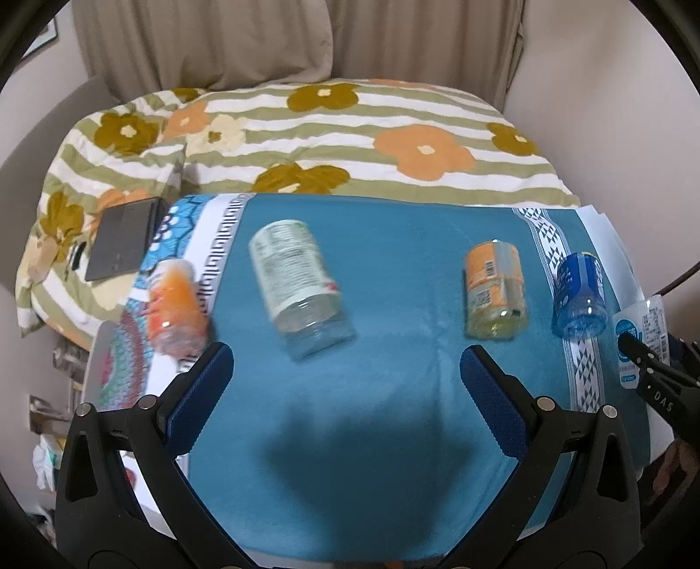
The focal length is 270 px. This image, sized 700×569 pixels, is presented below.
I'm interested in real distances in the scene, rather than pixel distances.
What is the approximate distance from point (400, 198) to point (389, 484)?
556mm

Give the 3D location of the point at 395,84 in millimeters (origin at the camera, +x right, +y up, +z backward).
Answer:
(203, 782, -938)

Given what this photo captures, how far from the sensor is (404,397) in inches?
8.40

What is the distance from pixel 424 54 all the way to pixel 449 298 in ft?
4.261

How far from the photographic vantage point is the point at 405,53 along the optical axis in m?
0.962

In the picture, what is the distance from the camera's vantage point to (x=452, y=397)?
0.692ft

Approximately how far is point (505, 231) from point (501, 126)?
81.1cm

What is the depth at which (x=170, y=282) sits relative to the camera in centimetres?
20.9

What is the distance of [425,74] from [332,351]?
1383 mm

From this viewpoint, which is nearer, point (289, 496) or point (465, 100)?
point (289, 496)

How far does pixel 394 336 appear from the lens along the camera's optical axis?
24.3 centimetres

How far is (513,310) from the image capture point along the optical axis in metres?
0.192

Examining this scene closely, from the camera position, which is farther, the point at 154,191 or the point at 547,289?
the point at 154,191

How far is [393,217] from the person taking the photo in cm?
31.9

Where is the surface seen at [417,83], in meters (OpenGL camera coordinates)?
(0.314, 0.839, -0.985)

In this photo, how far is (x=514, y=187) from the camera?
61.3cm

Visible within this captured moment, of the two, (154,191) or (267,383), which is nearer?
(267,383)
